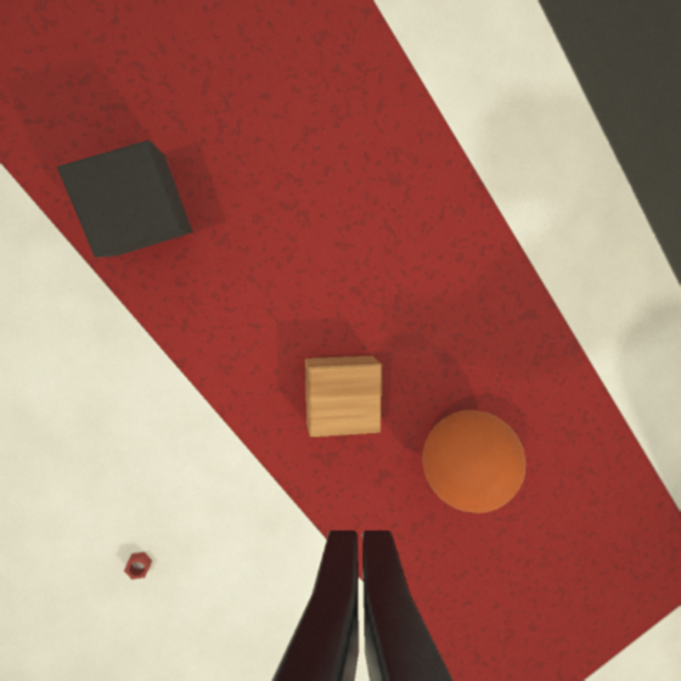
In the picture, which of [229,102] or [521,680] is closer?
[229,102]

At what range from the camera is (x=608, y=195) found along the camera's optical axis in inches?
11.83

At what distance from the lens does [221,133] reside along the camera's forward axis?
26.0 cm

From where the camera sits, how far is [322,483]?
305 mm

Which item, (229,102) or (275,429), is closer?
(229,102)

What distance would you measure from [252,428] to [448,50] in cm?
23.6

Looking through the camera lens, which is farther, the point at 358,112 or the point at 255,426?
the point at 255,426

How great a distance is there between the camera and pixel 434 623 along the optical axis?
0.337 metres

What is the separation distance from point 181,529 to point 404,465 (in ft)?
0.455

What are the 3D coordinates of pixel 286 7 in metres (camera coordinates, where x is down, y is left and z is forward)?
(-0.168, 0.027, 0.254)

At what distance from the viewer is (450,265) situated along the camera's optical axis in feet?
0.959

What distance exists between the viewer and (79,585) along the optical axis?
0.292m

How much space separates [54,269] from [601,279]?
0.314m

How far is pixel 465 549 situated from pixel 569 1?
1042 millimetres

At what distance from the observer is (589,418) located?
327mm

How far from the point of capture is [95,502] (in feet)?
0.935

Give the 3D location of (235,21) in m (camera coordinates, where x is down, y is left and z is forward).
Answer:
(-0.160, 0.053, 0.251)

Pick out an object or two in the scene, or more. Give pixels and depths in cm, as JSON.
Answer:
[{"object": "block", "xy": [343, 395], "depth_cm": 27.2}, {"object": "ball", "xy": [473, 461], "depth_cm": 25.9}, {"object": "nut", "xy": [138, 572], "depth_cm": 29.3}]
